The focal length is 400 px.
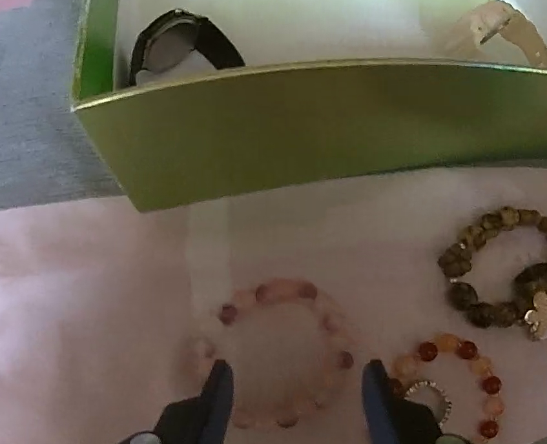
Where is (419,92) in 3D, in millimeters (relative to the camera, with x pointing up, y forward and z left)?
(40, 111, -44)

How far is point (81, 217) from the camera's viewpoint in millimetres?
151

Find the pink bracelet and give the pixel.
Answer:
[276,352]

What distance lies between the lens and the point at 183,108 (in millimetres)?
100

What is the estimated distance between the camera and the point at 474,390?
0.135m

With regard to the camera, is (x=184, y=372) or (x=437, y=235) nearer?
(x=184, y=372)

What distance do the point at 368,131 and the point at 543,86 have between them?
6.8 centimetres

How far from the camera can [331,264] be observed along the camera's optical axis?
0.150 metres

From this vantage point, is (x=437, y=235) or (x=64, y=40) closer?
(x=437, y=235)

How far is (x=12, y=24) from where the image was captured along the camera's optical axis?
195mm

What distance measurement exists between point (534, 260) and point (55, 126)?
23.4 cm

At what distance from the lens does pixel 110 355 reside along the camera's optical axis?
13.3cm

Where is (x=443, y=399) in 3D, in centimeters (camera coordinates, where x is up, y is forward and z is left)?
(-6.8, 13.3, -6.6)

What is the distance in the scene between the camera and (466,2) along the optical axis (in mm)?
220

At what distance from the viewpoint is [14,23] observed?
19.5 cm

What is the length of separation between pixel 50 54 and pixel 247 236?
157 millimetres

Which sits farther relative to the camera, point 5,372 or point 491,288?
point 491,288

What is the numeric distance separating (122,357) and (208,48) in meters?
0.142
